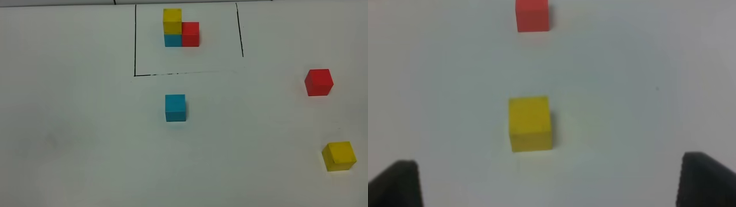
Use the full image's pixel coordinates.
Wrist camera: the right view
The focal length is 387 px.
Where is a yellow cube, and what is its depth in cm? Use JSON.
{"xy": [530, 123], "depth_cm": 37.3}
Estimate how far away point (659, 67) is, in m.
0.454
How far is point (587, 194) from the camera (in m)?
0.364
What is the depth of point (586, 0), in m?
0.534
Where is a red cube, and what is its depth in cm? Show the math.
Position in the image: (532, 8)
Endpoints: (515, 9), (548, 8)
Size in pixels = sqrt((548 - 515)^2 + (9 - 8)^2) = 33 px
Actual size ≈ 3.9 cm
Distance from the camera = focal length * actual size / size in pixels = 387 * 3.9 / 33 = 45.7 cm
